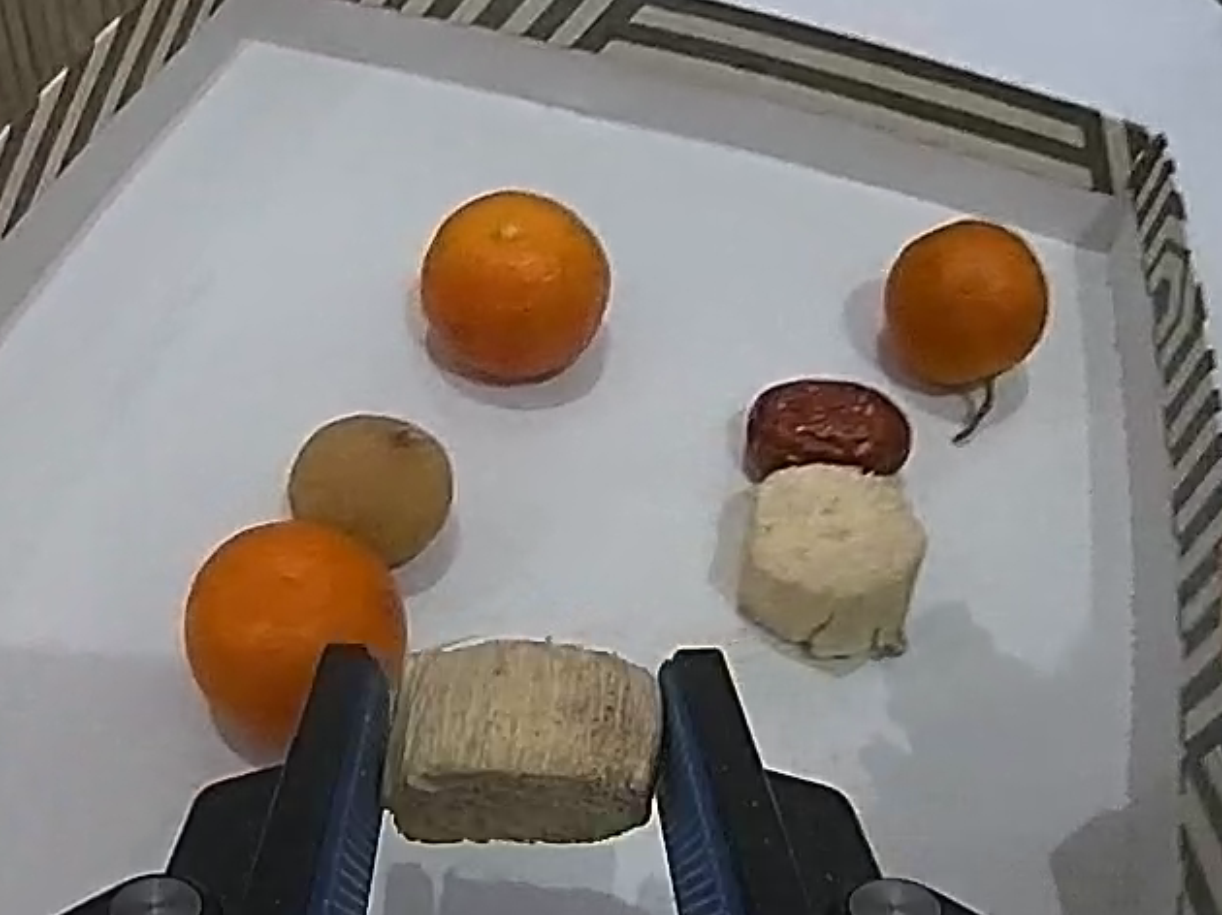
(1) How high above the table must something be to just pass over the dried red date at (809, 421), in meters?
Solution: ~0.016 m
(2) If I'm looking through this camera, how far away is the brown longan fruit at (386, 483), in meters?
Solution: ~0.178 m
